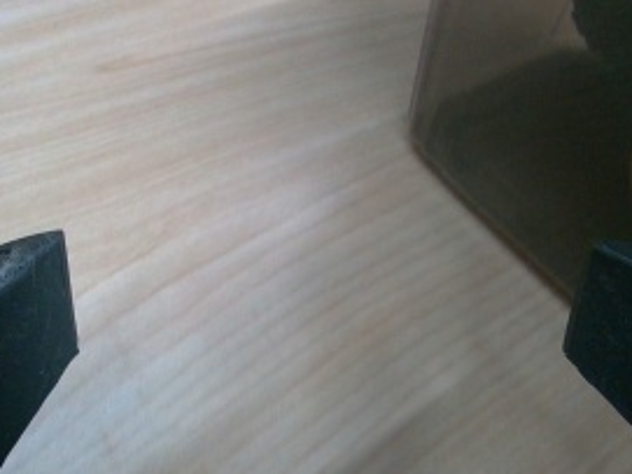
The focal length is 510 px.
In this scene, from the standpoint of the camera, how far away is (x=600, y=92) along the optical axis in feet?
0.42

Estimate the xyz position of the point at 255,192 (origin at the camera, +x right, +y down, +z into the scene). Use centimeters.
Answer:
(-2.1, -1.5, 17.3)

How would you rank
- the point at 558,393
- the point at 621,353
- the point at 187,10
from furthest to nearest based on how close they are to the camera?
1. the point at 187,10
2. the point at 558,393
3. the point at 621,353

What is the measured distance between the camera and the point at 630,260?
0.08m

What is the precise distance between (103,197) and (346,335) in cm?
9.2

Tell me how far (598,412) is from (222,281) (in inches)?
4.32

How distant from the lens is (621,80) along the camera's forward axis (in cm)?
12.3

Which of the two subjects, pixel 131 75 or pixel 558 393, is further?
pixel 131 75

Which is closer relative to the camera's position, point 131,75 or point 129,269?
point 129,269

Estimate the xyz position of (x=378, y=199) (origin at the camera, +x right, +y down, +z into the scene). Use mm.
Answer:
(21, -13, 177)

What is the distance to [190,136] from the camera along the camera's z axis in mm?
185

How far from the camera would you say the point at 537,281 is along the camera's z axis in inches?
6.50

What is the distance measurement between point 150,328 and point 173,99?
98 millimetres

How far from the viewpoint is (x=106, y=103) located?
7.48 inches

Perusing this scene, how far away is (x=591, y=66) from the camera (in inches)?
5.01

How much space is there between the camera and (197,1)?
0.24m

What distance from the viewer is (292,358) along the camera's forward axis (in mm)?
140

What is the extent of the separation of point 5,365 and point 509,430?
121 mm

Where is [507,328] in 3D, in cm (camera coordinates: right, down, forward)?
(5.6, 2.7, 15.4)

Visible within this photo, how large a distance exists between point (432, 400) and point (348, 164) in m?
0.09

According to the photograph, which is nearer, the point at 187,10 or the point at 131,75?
the point at 131,75

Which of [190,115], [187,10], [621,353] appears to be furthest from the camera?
[187,10]

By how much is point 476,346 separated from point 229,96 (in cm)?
12.9
